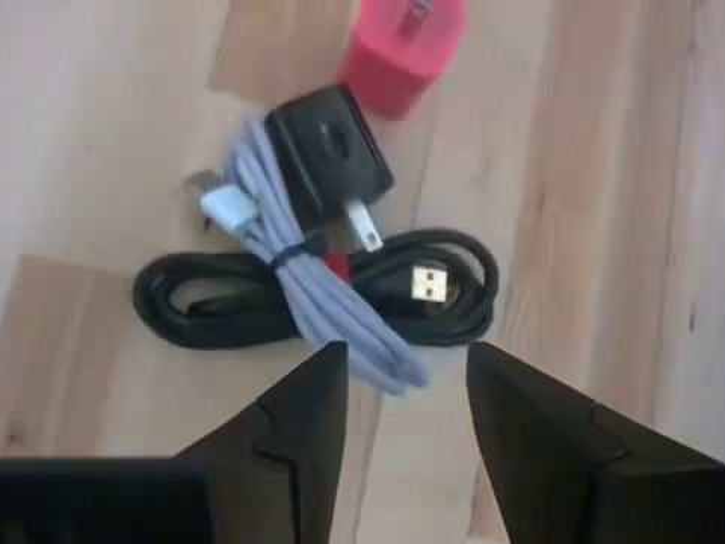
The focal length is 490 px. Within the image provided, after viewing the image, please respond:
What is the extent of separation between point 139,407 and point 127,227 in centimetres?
6.3

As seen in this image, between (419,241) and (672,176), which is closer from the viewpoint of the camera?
(419,241)

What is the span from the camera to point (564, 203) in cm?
21.3

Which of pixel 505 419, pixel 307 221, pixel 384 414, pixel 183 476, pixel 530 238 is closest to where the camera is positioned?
pixel 183 476

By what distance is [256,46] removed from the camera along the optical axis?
189mm

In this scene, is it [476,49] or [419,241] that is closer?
[419,241]

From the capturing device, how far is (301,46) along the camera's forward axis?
193 mm

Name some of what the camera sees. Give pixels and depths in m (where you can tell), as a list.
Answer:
- white cable (274, 227)
- coiled black cable (262, 319)
- pink cube (402, 35): 0.160 m

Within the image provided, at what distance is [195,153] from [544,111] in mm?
149

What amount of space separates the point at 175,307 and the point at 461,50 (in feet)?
0.513

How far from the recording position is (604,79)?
0.736ft

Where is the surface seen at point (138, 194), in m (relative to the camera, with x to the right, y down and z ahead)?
(-0.080, -0.028, 0.173)

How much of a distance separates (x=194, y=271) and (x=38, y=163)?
67 mm

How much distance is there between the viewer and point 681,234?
0.225m

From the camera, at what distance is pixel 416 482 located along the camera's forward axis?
7.29 inches

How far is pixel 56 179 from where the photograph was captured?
0.550 feet

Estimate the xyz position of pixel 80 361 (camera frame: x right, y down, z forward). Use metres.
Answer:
(-0.095, 0.030, 0.163)

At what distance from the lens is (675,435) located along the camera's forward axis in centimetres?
21.4
